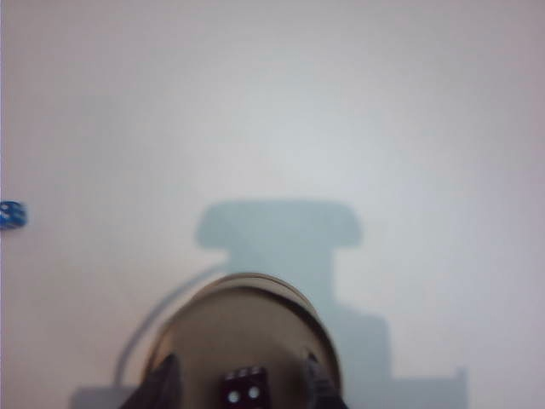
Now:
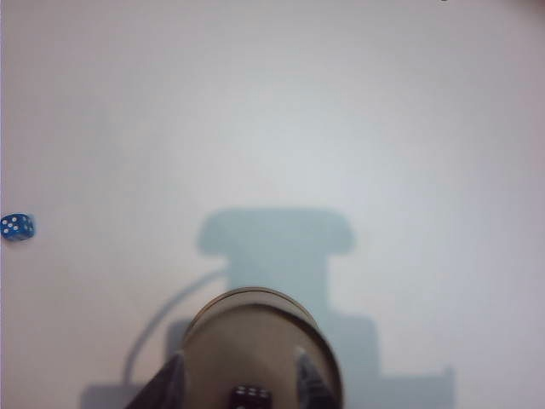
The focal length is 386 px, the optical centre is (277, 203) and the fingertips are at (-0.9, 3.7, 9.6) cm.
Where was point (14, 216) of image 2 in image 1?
[5, 204]
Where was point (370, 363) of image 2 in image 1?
[378, 363]
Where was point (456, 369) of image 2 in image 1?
[468, 370]
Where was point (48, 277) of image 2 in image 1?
[41, 269]
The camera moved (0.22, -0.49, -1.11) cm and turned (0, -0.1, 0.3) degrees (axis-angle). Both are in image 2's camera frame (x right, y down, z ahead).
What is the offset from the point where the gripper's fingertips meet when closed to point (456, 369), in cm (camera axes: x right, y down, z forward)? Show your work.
Same point in image 1: (468, 370)
Lens distortion: small
With the camera's turn undone = (468, 370) rotated by (0, 0.1, -0.3) degrees = (470, 369)
Shift in x = 470 - 456 = 14 px
Pixels from centre = 470 - 277 = 193 px
Depth = (focal length * move right - pixels from centre * move ahead) / shift = (386 * 0.22 - 193 * (-1.11)) / 14 = (84.92 - (-214.23)) / 14 = 299.15 / 14 = 21.4 cm
Right of the camera = (x - centre x) * depth / focal length = (456 - 277) * 21.4 / 386 = 9.9 cm
Down from the camera = (y - centre y) * depth / focal length = (369 - 203) * 21.4 / 386 = 9.2 cm
From the fingertips = (right, down, depth) - fingertips = (9.9, 9.2, 21.4) - (-0.9, 3.7, 9.6) = (10.8, 5.5, 11.8) cm
Would closing now pinch that exact spot? no
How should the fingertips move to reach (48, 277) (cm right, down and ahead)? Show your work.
Same point in image 1: (41, 269)
Lens distortion: small
With the camera's turn undone = (41, 269) rotated by (0, 0.1, -0.3) degrees = (42, 270)
Shift in y = 270 - 277 = -7 px, too small to triangulate
Estimated depth ~ 20.7 cm
Right of the camera ~ -12.1 cm
Down from the camera ~ 3.9 cm
From the fingertips = (right, down, depth) - fingertips = (-12.1, 3.9, 20.7) - (-0.9, 3.7, 9.6) = (-11.2, 0.2, 11.1) cm
Would closing now pinch that exact spot? no
